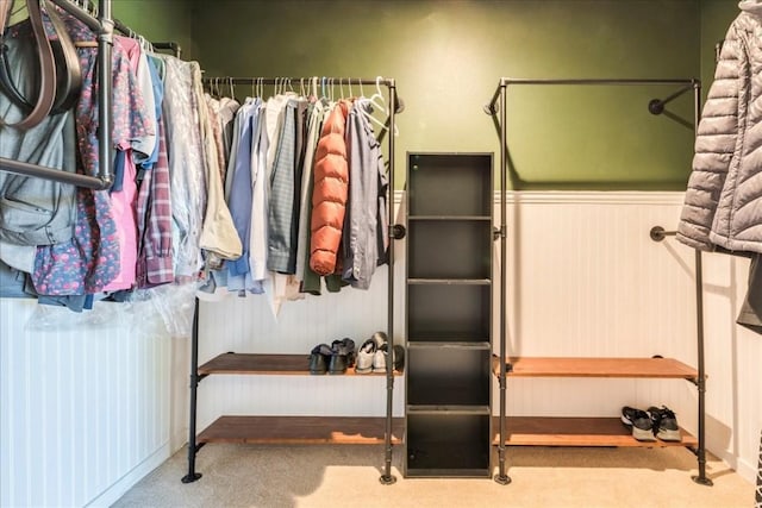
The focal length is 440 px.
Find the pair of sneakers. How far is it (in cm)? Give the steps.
Position in the image: (651, 424)
Edges: (622, 415), (679, 431)
Span in pixels = √((679 − 622)² + (431 − 415)²) = 59 px
Real span ≈ 30.1 cm
Depth = focal length × real span ÷ span in pixels = 440 × 30.1 ÷ 59 = 224.5 cm
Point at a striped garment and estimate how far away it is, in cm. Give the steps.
Position in the image: (155, 221)
Edges: (152, 286), (160, 118)
Span in pixels = √((160 − 152)² + (286 − 118)²) = 168 px
Real span ≈ 57.3 cm
Depth = focal length × real span ÷ span in pixels = 440 × 57.3 ÷ 168 = 150.1 cm
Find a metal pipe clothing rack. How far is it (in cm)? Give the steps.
Position in the image: (389, 290)
Edges: (200, 476), (361, 80)
Span in pixels = √((361 − 200)² + (476 − 80)²) = 427 px
Real span ≈ 211.4 cm
Depth = focal length × real span ÷ span in pixels = 440 × 211.4 ÷ 427 = 217.8 cm
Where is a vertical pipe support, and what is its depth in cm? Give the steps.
Position in the image: (699, 330)
Edges: (695, 83), (703, 483)
Span in pixels = √((703 − 695)² + (483 − 83)²) = 400 px
Real span ≈ 195.6 cm
Depth = focal length × real span ÷ span in pixels = 440 × 195.6 ÷ 400 = 215.2 cm
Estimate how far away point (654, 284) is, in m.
2.534
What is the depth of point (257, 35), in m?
2.630
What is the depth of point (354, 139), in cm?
207.7
